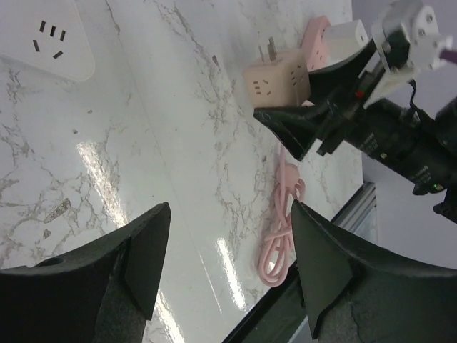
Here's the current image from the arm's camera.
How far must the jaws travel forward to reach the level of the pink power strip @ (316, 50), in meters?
0.358 m
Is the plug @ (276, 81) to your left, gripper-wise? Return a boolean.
false
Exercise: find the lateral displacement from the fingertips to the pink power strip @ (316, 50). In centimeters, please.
13.8 cm right
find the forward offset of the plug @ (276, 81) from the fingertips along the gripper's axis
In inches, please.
7.0 in
